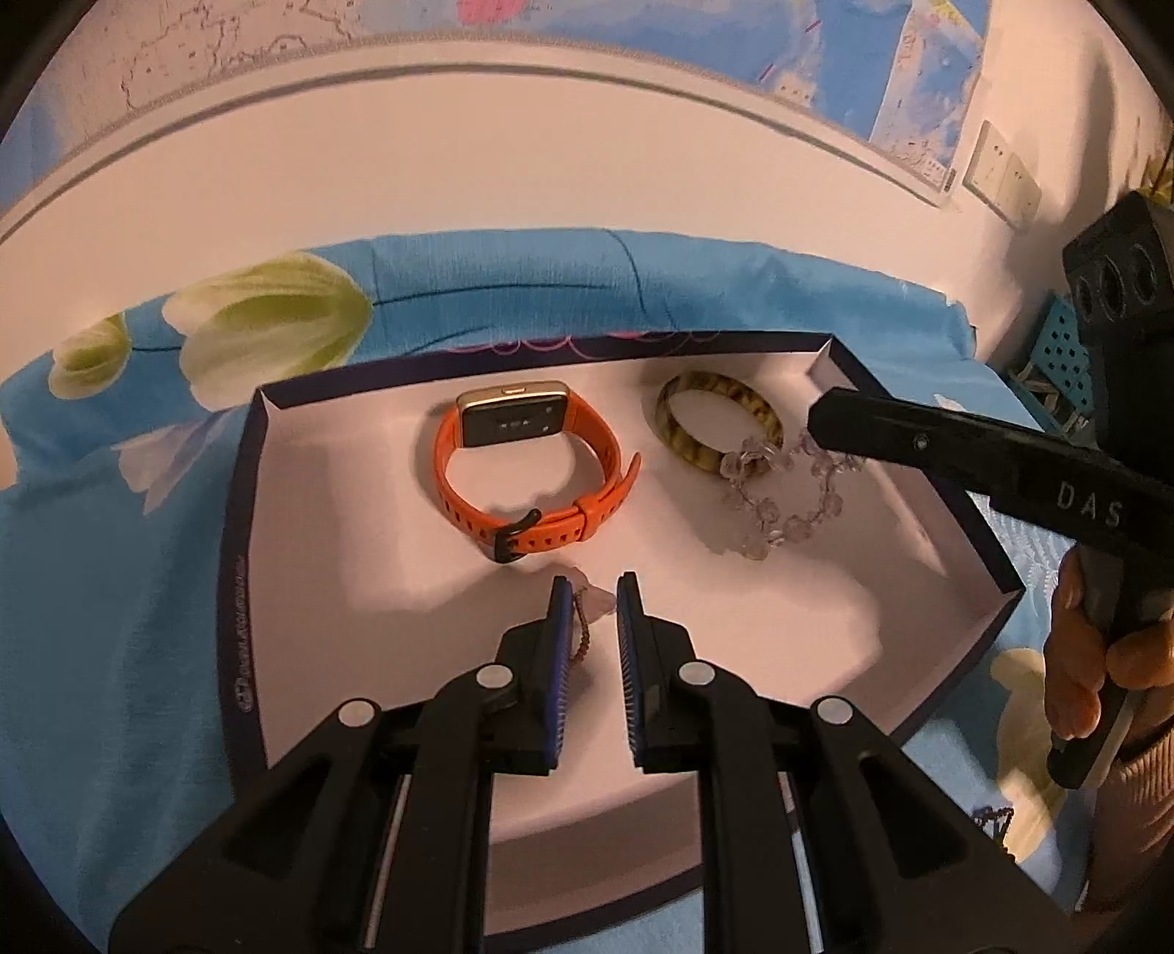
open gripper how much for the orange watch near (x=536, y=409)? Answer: 0.067 m.
